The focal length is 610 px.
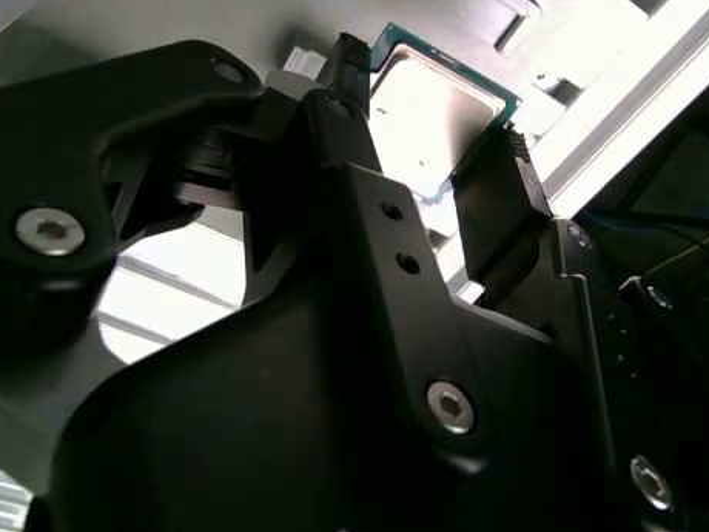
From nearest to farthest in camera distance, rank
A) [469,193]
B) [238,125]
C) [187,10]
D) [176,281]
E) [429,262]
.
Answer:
[429,262]
[238,125]
[469,193]
[187,10]
[176,281]

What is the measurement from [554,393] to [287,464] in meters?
0.04

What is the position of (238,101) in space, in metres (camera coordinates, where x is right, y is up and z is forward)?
(-0.020, 0.029, 0.107)

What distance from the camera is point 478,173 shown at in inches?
6.09

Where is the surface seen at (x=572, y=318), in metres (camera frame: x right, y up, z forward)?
(0.036, -0.009, 0.101)

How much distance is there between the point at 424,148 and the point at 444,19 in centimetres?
4.9

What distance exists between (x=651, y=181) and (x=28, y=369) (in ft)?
4.32

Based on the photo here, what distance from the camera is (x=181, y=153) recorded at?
10.6 centimetres

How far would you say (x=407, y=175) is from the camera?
0.527 feet

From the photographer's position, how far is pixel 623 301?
0.12 meters

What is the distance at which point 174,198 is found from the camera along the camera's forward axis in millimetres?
107

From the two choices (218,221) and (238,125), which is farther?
(218,221)

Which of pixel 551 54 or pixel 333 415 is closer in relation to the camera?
pixel 333 415

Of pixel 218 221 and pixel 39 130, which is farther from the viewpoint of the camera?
pixel 218 221

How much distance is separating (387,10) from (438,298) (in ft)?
0.42

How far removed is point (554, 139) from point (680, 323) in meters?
0.12

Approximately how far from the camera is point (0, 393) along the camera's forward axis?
0.06 metres

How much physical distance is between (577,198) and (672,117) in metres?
0.04

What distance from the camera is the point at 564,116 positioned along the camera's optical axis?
0.713 ft

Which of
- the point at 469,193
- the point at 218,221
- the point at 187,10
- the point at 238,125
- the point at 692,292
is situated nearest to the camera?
the point at 238,125

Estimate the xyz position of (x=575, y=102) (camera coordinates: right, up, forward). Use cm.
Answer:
(8.0, 5.9, 21.3)

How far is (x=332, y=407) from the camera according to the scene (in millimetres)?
71

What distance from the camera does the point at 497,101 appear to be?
0.15 m
